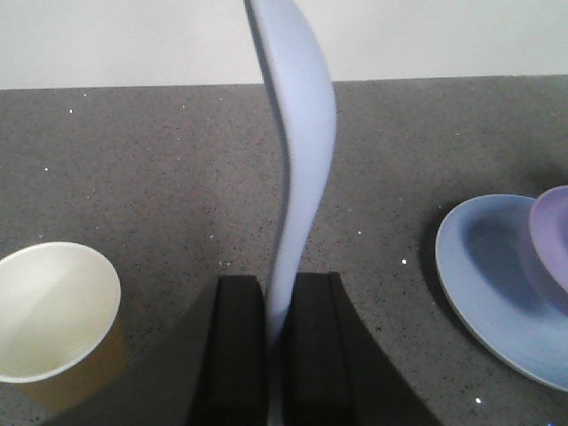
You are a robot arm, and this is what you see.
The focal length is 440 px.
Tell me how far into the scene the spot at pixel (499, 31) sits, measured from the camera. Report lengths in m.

The depth is 0.681 m.

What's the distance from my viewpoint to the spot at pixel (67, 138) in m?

0.536 m.

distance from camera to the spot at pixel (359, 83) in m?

The spot at pixel (359, 83) sits about 0.686 m away.

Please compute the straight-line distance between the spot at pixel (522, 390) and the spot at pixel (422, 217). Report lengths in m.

Close to 0.192 m.

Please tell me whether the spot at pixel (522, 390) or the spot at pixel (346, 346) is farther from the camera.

That would be the spot at pixel (522, 390).

